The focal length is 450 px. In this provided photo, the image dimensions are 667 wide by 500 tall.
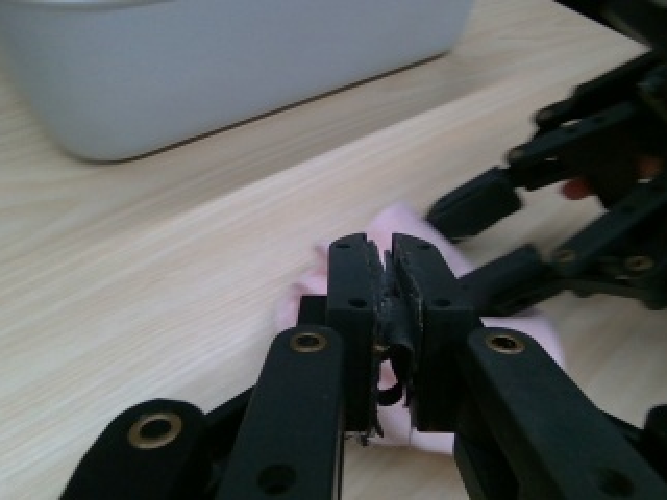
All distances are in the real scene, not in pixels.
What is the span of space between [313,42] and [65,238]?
6.12 inches

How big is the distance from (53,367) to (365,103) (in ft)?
0.732

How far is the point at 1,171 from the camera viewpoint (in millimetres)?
208

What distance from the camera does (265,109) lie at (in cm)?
25.5

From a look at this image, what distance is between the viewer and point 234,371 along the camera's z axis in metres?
0.164

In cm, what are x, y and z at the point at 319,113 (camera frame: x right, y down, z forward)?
(-0.8, -8.3, 27.4)

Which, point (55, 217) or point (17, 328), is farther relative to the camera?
point (55, 217)

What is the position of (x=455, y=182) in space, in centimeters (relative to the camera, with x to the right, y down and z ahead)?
(6.8, -3.8, 25.2)

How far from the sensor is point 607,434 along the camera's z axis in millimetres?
47

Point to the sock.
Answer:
[545,340]

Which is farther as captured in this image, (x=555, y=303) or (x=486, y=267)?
(x=555, y=303)

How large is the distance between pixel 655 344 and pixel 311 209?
0.552ft

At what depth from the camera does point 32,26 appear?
162mm

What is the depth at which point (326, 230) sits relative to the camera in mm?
214

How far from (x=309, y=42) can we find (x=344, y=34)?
26 mm

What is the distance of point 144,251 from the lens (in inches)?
7.54

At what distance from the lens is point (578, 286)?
15.0cm

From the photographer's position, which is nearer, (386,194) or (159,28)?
(159,28)
